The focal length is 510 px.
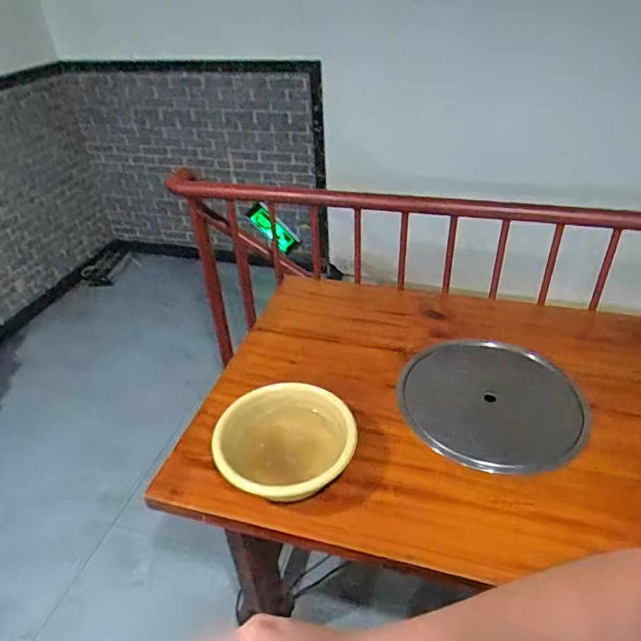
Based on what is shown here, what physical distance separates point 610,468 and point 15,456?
241.1cm

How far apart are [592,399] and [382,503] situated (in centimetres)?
56.6

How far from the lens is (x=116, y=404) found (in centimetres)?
248.2

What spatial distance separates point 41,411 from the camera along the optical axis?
2470 millimetres

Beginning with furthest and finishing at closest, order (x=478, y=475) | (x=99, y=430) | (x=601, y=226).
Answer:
(x=99, y=430) → (x=601, y=226) → (x=478, y=475)

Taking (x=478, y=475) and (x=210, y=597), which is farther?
(x=210, y=597)

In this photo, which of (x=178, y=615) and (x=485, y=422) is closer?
(x=485, y=422)

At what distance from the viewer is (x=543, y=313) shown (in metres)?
1.471

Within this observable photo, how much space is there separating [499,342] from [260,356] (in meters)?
0.633

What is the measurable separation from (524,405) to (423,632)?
879 mm

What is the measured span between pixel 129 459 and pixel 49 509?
359mm

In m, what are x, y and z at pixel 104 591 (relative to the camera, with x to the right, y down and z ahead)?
(-0.718, 0.898, 1.699)

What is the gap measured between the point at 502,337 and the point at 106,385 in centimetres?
200.3

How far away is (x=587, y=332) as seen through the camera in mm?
1394

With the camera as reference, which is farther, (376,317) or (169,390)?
(169,390)

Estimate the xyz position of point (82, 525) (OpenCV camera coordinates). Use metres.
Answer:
(-0.908, 0.784, 1.957)

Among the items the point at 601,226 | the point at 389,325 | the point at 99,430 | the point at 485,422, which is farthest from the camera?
the point at 99,430

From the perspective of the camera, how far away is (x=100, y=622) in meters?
1.604

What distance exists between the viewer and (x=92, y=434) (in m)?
2.365

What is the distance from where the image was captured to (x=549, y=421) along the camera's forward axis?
1.102m

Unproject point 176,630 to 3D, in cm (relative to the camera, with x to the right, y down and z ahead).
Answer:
(-41.7, 89.9, 148.7)

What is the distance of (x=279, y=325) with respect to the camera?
143.4 cm

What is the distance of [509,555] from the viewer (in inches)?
33.18
